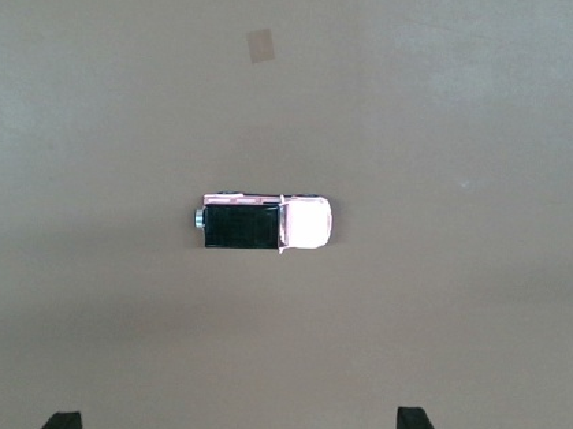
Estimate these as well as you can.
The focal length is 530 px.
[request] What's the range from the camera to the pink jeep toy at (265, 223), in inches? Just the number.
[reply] 19.7
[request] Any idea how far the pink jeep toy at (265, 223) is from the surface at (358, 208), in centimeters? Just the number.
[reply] 10.5
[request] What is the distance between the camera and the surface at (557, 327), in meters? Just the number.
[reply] 0.563
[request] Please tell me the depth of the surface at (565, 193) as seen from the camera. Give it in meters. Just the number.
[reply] 0.542
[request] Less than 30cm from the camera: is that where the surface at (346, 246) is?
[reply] no
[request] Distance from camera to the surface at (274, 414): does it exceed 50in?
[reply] no
